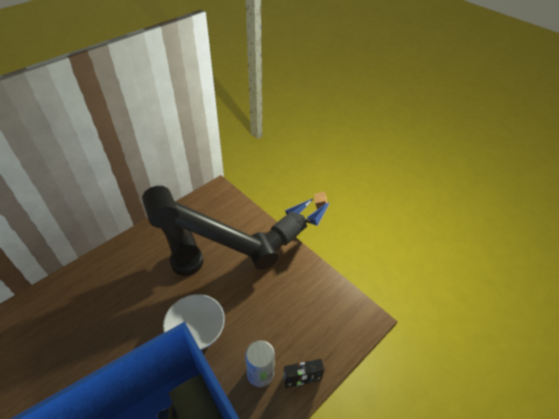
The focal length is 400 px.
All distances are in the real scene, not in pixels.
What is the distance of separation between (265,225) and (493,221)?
5.153 feet

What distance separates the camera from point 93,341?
1.026 meters

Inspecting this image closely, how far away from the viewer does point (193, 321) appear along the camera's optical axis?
1.064m

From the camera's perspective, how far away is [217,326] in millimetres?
1048

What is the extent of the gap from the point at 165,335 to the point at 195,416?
184mm

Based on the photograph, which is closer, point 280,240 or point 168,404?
point 168,404

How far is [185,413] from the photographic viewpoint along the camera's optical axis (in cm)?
83.7

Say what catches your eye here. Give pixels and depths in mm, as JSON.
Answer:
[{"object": "can", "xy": [259, 363], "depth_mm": 877}, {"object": "bowl", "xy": [197, 318], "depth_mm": 1071}, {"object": "box", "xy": [303, 373], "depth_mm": 914}]

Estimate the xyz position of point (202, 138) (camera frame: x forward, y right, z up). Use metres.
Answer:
(1.275, -0.245, 0.226)

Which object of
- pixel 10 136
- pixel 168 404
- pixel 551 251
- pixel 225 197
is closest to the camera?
pixel 10 136

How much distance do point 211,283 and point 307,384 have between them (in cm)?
37.9

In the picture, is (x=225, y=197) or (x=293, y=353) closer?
(x=293, y=353)

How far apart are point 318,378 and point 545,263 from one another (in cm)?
170.2

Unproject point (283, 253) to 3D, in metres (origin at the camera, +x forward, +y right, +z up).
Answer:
(1.221, 0.012, -0.134)

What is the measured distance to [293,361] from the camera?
1.003 metres

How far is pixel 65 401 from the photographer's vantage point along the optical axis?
75.3 centimetres

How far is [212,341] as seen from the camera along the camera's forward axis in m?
0.987

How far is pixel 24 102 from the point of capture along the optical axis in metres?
0.847
